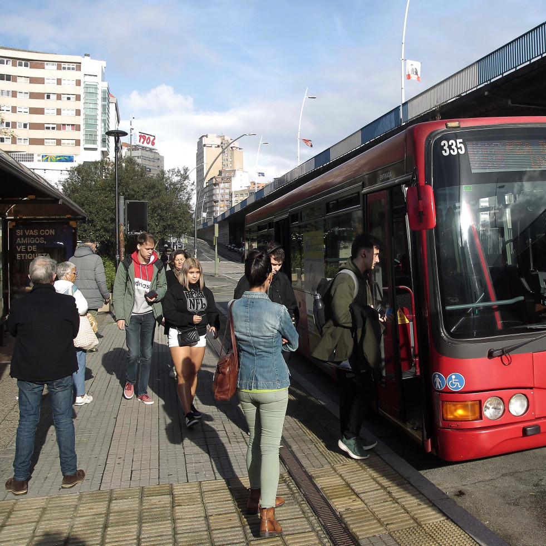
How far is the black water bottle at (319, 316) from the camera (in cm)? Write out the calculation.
Edges: (318, 293), (320, 335)
Real size: about 36.0 cm
Size in the image = sqrt((320 - 318)^2 + (335 - 293)^2) = 42 px
Focal length: about 530 px
Distance = focal length * real size / size in the image = 530 * 36.0 / 42 = 454.3 cm
